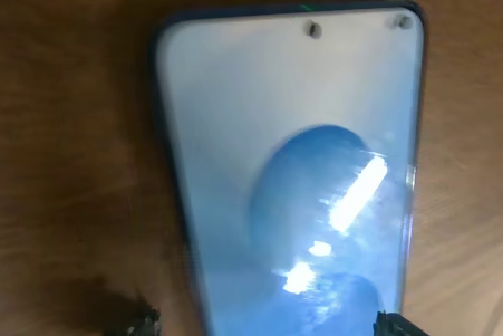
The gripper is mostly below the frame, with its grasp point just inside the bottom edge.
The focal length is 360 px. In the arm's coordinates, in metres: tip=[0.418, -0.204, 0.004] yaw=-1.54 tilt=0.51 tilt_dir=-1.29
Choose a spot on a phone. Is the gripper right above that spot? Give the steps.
Phone: at (288, 83)
Going straight down, the gripper lands at: (240, 297)
Error right in the picture ~ 0.012 m
Error up in the picture ~ 0.061 m
Picture right, in the arm's axes = (cos(yaw), sin(yaw)) = (cos(-1.54), sin(-1.54)) = (0.031, -1.000)
Picture up, in the arm's axes = (-sin(yaw), cos(yaw)) = (1.000, 0.031)
Move = error right * picture right + error up * picture up = 0.012 * (0.031, -1.000) + 0.061 * (1.000, 0.031) = (0.061, -0.010) m
New position = tip + move = (0.418, -0.204) + (0.061, -0.010) = (0.479, -0.214) m
Distance to move = sqrt(0.061**2 + (-0.010)**2) = 0.062 m
Lined up (within 0.02 m)? 0.062 >= 0.02, so no
